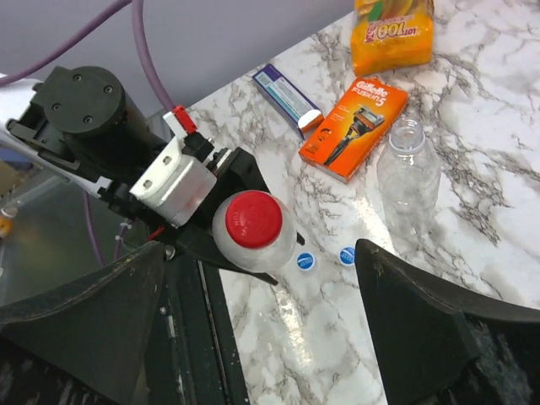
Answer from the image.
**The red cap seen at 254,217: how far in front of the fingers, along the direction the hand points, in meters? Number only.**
0.028

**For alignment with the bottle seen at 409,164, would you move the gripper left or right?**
right

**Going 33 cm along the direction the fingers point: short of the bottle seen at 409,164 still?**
nope

